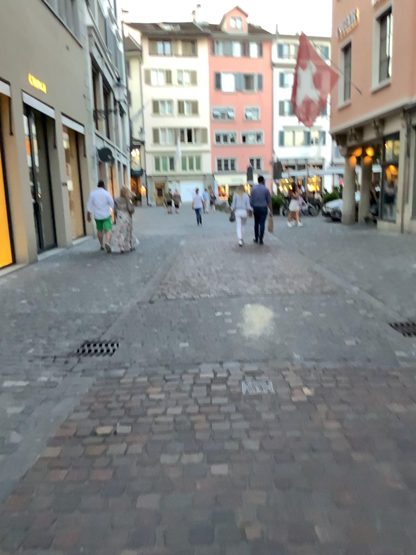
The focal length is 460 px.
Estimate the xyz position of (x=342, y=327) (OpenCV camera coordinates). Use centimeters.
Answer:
(130, 54, 442)

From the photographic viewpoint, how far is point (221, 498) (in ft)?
6.53

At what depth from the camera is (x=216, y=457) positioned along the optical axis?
7.59ft

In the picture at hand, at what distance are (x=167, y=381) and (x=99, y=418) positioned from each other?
65cm

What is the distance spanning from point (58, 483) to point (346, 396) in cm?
180

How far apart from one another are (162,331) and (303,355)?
146 cm

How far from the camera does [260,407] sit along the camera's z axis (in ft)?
9.35

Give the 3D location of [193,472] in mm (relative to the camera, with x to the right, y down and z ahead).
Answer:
(-68, 957, 2191)

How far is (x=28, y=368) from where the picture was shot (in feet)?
12.3

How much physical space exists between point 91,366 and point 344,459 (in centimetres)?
221

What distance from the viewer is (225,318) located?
15.8ft

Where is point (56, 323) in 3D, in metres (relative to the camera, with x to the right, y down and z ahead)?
(-1.62, 0.56, 4.96)

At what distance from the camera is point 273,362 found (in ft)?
12.0

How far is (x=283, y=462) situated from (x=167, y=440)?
0.64 metres

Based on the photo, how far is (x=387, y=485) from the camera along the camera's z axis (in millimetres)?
2049

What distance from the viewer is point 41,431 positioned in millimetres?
2711

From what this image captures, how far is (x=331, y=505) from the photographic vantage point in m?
1.92
